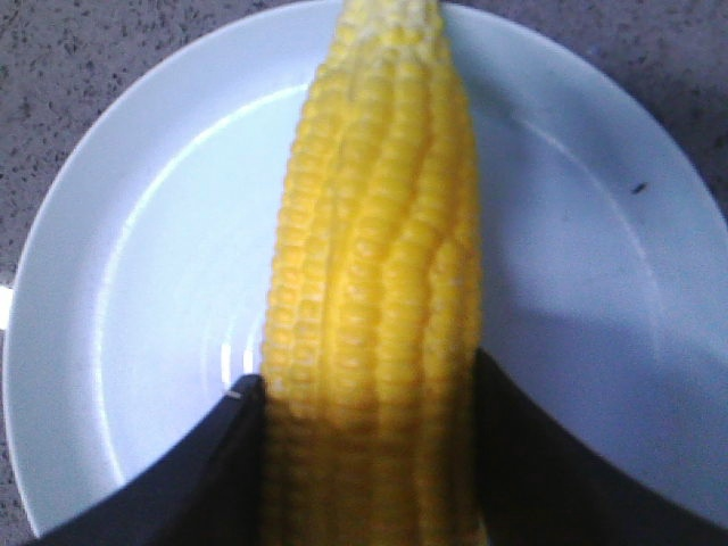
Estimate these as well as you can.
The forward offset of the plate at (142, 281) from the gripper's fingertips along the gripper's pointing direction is 5.2 centimeters.
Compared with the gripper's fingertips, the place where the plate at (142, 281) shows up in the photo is higher.
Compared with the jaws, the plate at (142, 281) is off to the left.
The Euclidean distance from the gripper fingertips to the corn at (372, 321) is 2.5 centimeters.
